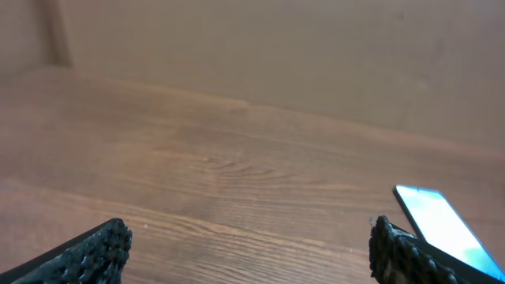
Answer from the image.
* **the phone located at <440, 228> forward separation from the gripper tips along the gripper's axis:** 18.0 centimetres
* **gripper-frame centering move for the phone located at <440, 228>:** 24.7 centimetres to the right; 17.6 centimetres down
